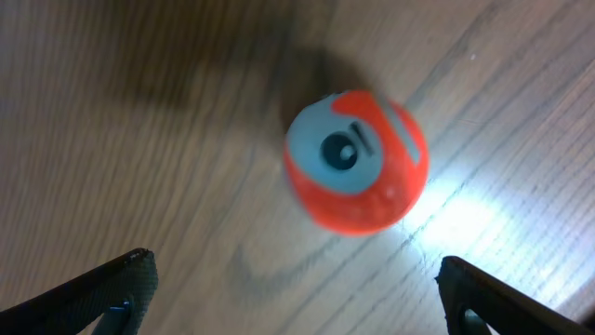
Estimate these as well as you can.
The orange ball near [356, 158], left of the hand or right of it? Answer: right
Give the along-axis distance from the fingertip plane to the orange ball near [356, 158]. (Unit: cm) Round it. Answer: 2 centimetres
